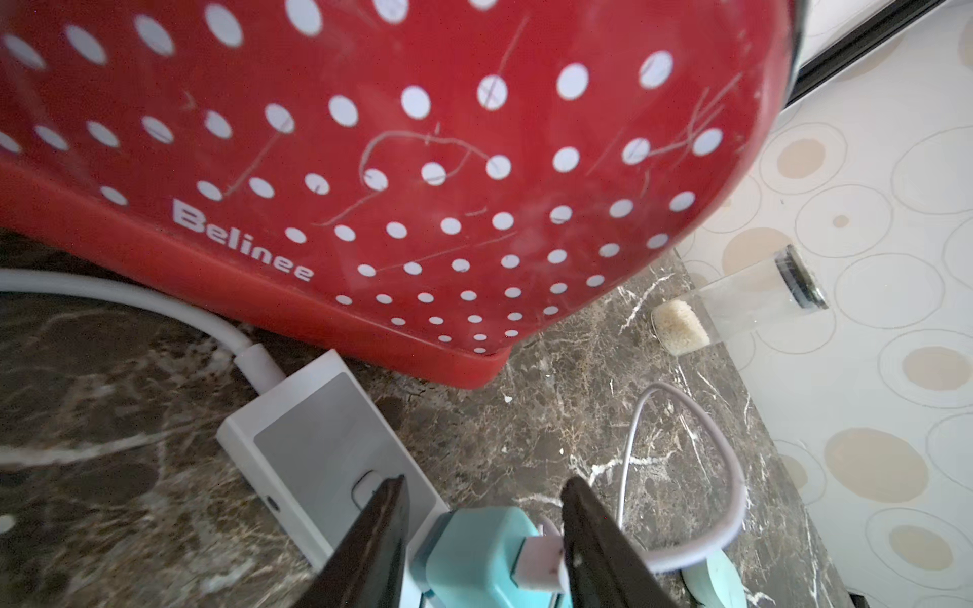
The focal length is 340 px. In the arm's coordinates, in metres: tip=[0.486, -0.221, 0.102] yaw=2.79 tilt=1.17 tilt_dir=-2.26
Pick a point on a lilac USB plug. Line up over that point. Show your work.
Lilac USB plug: at (543, 561)
Going straight down, the gripper lands at: (365, 514)
Error right in the image ~ 0.027 m
Error up in the image ~ -0.015 m
Image right, in the arm's axes = (cos(yaw), sin(yaw)) = (cos(2.79), sin(2.79)) = (-0.939, 0.344)
Image up, in the arm's axes = (-sin(yaw), cos(yaw)) = (-0.344, -0.939)
Move = error right * image right + error up * image up = 0.027 * (-0.939, 0.344) + (-0.015) * (-0.344, -0.939) = (-0.020, 0.023) m
Target = tip + move = (0.486, -0.221) + (-0.020, 0.023) = (0.466, -0.198) m
Distance to move = sqrt((-0.020)**2 + 0.023**2) = 0.030 m
Lined up before the move (within 0.02 m)? 0.030 >= 0.02, so no
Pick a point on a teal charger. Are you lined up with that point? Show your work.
Teal charger: at (480, 553)
Going straight down, the gripper lands at: (365, 514)
Error right in the image ~ 0.014 m
Error up in the image ~ -0.013 m
Image right, in the arm's axes = (cos(yaw), sin(yaw)) = (cos(2.79), sin(2.79)) = (-0.939, 0.344)
Image up, in the arm's axes = (-sin(yaw), cos(yaw)) = (-0.344, -0.939)
Move = error right * image right + error up * image up = 0.014 * (-0.939, 0.344) + (-0.013) * (-0.344, -0.939) = (-0.009, 0.017) m
Target = tip + move = (0.486, -0.221) + (-0.009, 0.017) = (0.477, -0.204) m
Distance to move = sqrt((-0.009)**2 + 0.017**2) = 0.019 m
Lined up (within 0.02 m)? 0.019 < 0.02, so yes
